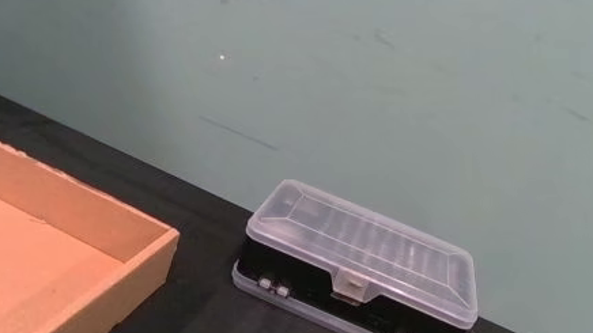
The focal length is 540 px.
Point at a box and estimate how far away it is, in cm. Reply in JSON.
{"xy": [362, 275], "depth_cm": 33.3}
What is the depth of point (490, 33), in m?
0.59
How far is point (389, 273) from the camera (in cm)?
34.4
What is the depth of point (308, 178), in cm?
72.4
